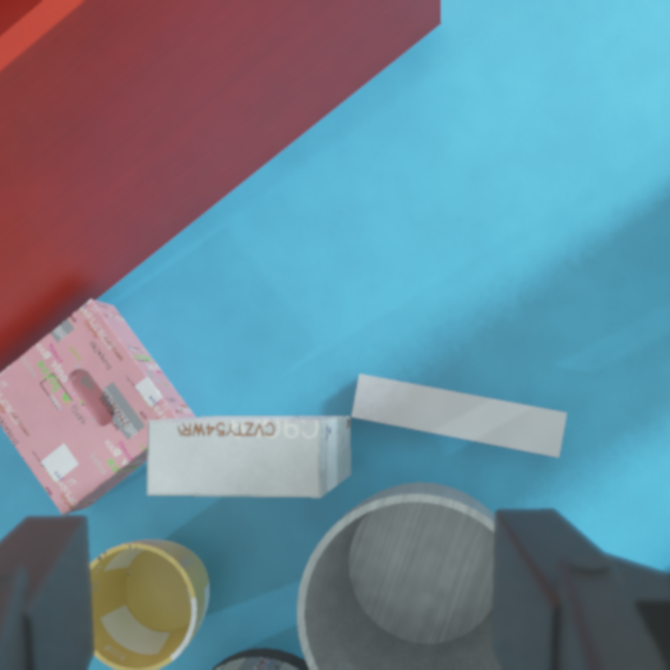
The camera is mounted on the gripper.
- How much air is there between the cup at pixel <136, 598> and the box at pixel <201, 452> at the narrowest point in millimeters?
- ~28 millimetres
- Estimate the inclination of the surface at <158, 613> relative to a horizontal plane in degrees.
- ~0°
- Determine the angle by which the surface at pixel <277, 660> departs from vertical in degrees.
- ~0°
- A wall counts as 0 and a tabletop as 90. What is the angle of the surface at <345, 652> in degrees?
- ~2°
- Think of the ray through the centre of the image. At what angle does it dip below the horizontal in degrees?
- ~82°
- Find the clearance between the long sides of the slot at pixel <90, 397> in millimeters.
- ~12 millimetres
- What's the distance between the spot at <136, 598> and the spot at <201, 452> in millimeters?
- ~124 millimetres
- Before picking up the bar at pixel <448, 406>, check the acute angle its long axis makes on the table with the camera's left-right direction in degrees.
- ~11°
